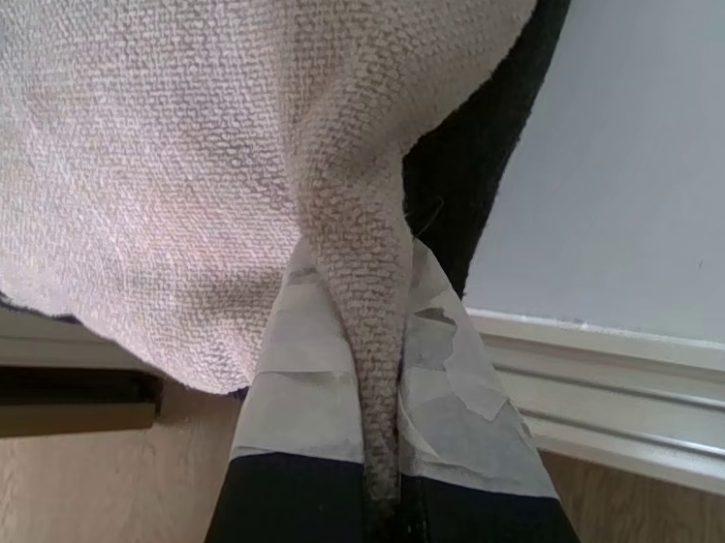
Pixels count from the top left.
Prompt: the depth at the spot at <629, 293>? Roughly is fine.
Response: The depth is 24 in.

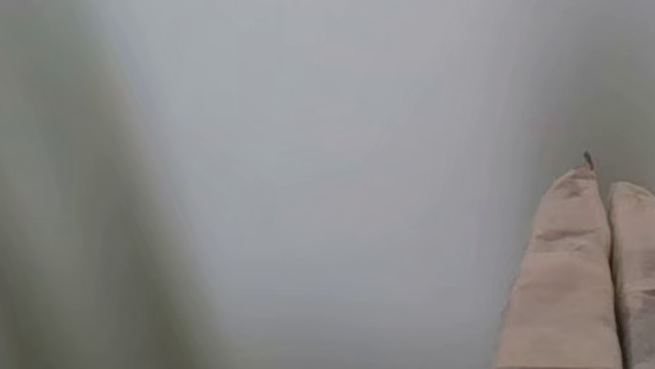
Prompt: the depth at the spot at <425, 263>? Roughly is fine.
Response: The depth is 23 in.

